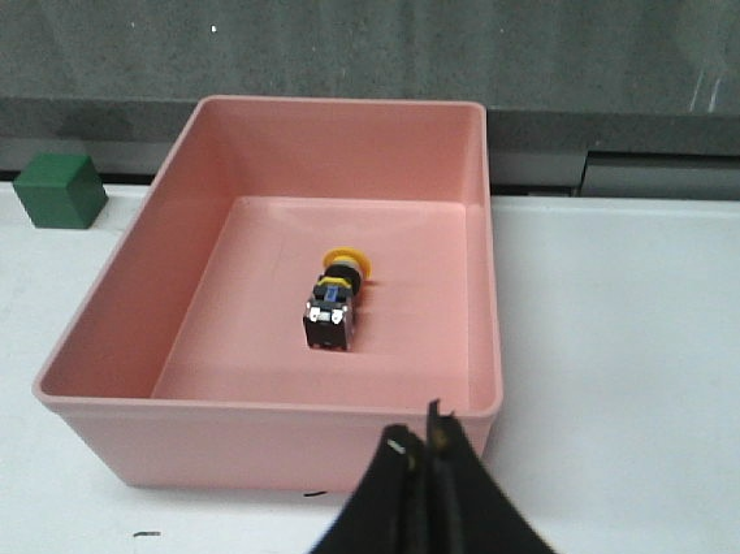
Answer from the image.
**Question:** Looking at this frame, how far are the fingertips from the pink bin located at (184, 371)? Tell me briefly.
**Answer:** Roughly 378 millimeters.

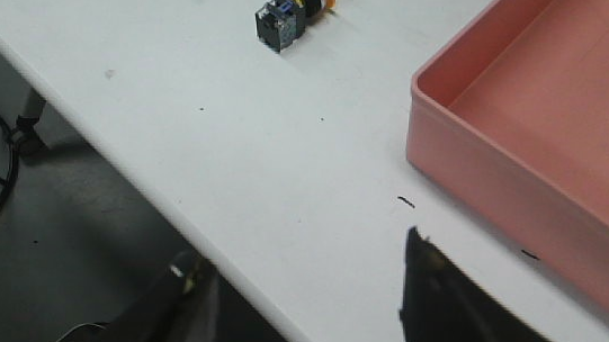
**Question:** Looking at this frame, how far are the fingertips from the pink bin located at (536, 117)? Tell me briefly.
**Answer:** Roughly 410 millimeters.

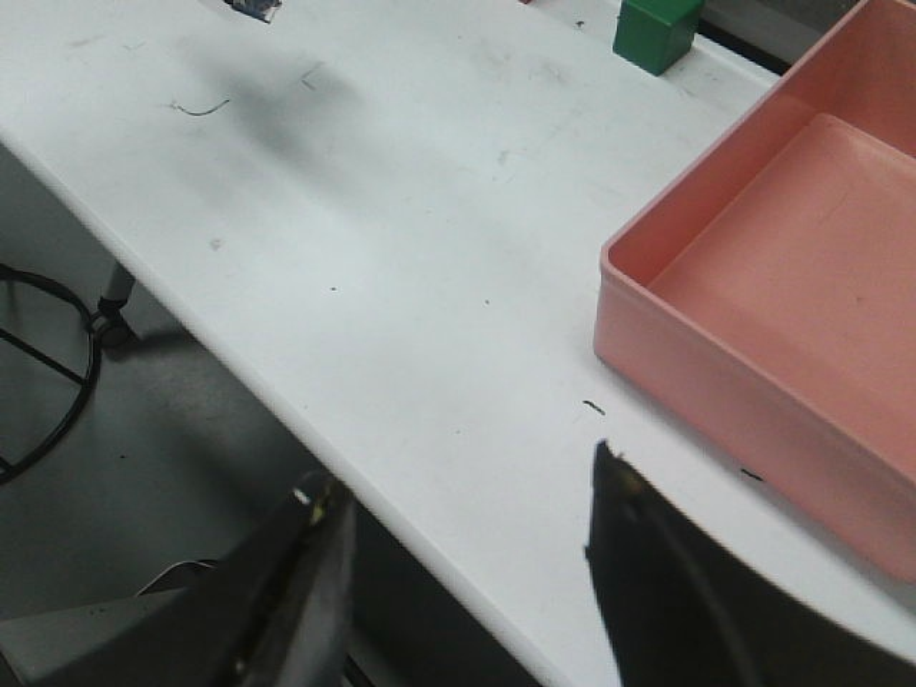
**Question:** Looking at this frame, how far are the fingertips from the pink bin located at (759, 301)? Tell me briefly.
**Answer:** Roughly 411 millimeters.

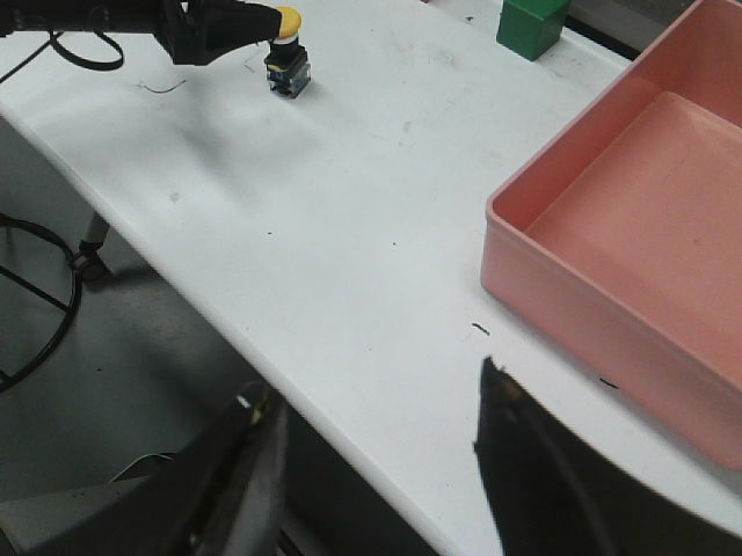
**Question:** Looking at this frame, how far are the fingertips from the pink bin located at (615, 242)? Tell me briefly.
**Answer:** Roughly 409 millimeters.

